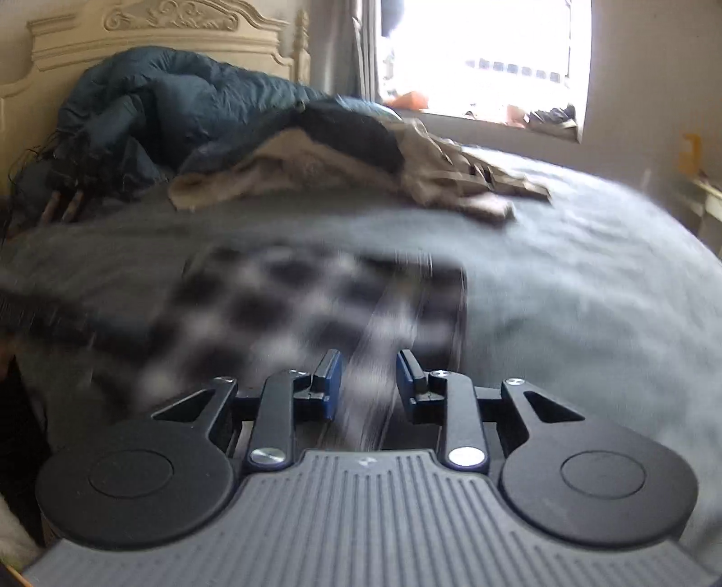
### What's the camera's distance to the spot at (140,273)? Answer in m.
Around 0.369 m.

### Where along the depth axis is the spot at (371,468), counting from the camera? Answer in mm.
Around 58 mm.

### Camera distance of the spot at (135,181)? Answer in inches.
Around 27.6 in.

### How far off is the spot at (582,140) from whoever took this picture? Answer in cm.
Around 168.7 cm.

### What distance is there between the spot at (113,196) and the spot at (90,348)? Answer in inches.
Around 24.4 in.

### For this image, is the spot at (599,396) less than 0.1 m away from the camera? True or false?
False.

